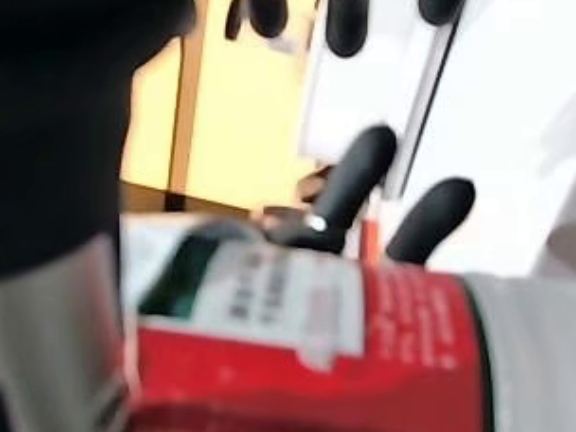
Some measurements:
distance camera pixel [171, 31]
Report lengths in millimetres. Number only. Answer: 65
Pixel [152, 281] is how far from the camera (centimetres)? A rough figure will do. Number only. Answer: 11
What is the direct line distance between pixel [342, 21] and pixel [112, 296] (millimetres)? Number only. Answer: 119
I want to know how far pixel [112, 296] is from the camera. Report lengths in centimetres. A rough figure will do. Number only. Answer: 8
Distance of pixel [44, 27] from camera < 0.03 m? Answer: no
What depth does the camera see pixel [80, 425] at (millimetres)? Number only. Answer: 82
